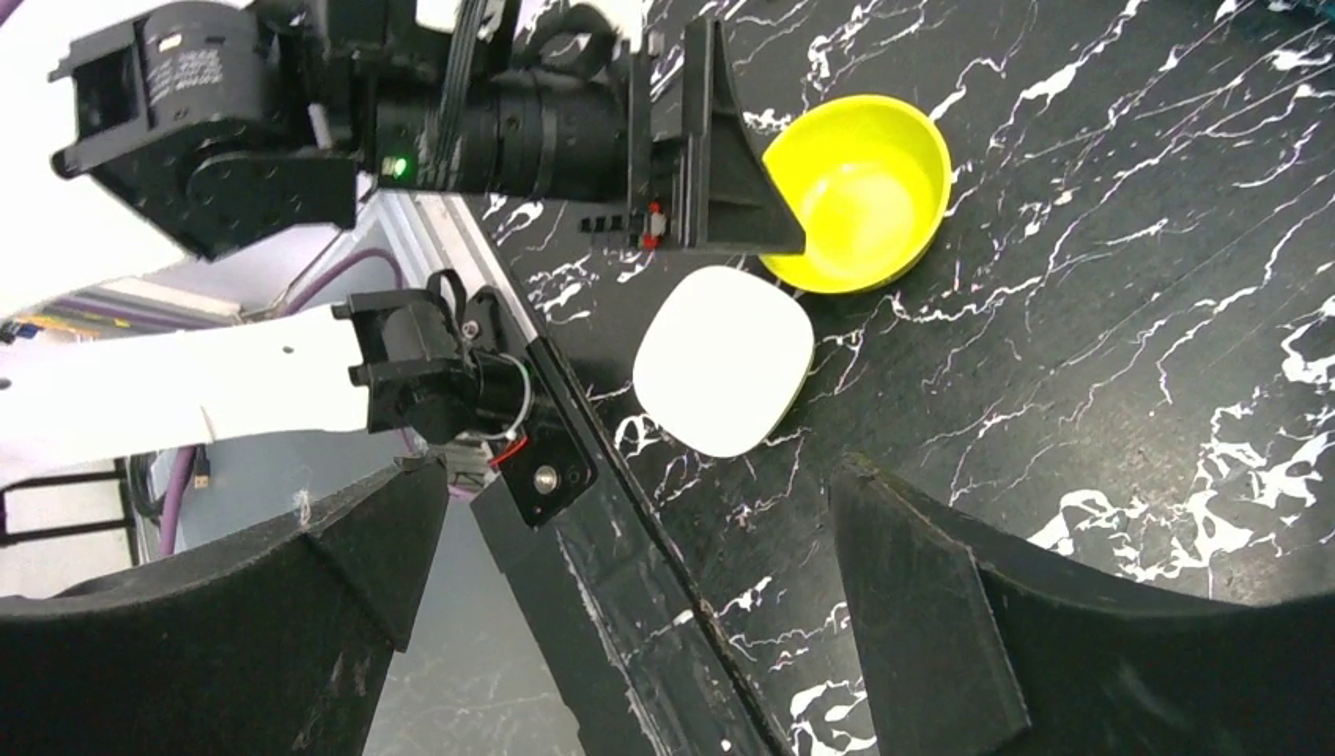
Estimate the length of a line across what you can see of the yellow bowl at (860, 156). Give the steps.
True size ≈ 10.7 cm
Opposite edges: (855, 291), (858, 97)
Apparent size = √((858 − 855)² + (291 − 97)²) = 194 px
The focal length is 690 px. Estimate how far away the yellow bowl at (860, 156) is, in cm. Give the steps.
Distance from the camera = focal length × true size ÷ apparent size = 690 × 10.7 ÷ 194 = 38.1 cm
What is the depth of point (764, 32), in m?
0.478
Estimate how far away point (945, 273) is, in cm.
38.9
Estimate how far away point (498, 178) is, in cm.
29.0
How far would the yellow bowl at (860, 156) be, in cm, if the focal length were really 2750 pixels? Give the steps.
Distance from the camera = focal length × true size ÷ apparent size = 2750 × 10.7 ÷ 194 = 151.7 cm
